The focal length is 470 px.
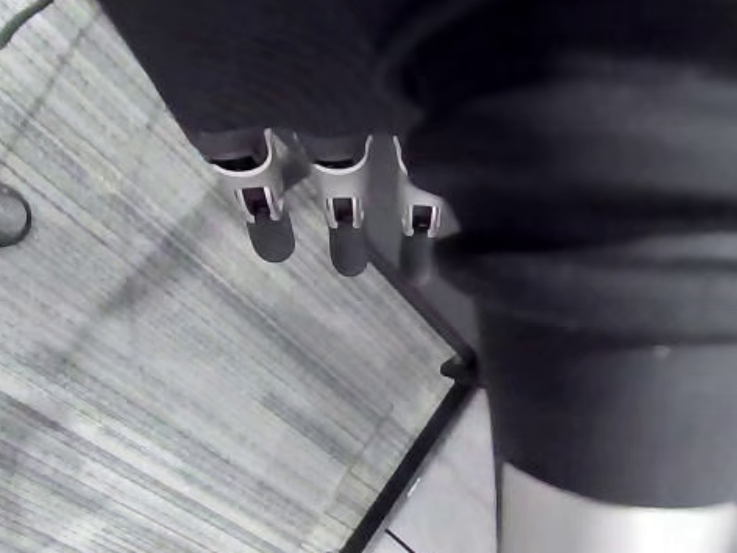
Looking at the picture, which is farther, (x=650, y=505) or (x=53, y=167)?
(x=53, y=167)

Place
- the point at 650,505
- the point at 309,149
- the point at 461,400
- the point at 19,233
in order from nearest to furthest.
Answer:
1. the point at 650,505
2. the point at 309,149
3. the point at 19,233
4. the point at 461,400

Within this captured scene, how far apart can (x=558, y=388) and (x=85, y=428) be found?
0.628 meters

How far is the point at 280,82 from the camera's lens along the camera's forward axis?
88mm

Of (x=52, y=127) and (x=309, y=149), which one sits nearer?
(x=309, y=149)

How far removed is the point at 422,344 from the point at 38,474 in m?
0.518

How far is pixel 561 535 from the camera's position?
0.062 m

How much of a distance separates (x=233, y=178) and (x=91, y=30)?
0.527m

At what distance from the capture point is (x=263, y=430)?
64.3cm

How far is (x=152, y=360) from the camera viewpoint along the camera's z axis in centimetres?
58.3

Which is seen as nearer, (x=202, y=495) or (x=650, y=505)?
(x=650, y=505)

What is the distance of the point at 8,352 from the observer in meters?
0.522

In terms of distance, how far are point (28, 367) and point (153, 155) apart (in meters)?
0.270

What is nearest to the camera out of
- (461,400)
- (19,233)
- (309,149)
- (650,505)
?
(650,505)

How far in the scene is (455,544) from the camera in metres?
0.563

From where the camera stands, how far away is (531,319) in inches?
2.33

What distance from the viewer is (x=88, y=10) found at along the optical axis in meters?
0.545

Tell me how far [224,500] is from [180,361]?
19.9 centimetres

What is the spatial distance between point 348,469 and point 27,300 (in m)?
0.462

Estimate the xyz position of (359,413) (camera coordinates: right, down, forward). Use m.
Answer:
(-0.013, 0.211, 0.709)

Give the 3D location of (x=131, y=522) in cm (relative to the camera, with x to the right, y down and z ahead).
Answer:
(-29.0, 30.3, 57.7)

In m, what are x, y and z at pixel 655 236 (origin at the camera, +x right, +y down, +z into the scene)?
(0.031, -0.004, 0.050)

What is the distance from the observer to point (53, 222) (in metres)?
0.536
